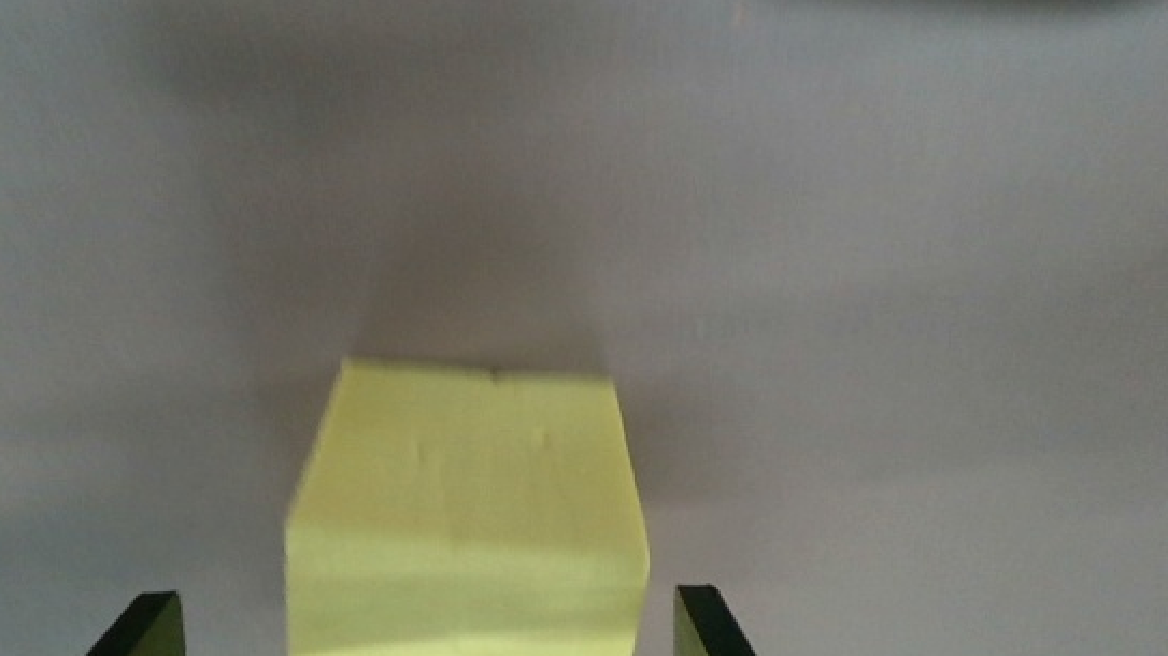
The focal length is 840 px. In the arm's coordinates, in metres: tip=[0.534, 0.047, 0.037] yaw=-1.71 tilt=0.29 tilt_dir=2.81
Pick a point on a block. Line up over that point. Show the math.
Block: at (467, 538)
Where the gripper would land: (430, 603)
Error right in the picture ≈ 0.009 m
Error up in the picture ≈ 0.025 m
Picture right, in the arm's axes = (cos(yaw), sin(yaw)) = (cos(-1.71), sin(-1.71)) = (-0.139, -0.990)
Picture up, in the arm's axes = (-sin(yaw), cos(yaw)) = (0.990, -0.139)
Move = error right · picture right + error up · picture up = 0.009 · (-0.139, -0.990) + 0.025 · (0.990, -0.139) = (0.023, -0.012) m
Goal = tip + move = (0.534, 0.047) + (0.023, -0.012) = (0.557, 0.035) m
Distance to move = √(0.023² + (-0.012)²) = 0.026 m
Already lined up (within 0.02 m)? 0.026 ≥ 0.02, so no
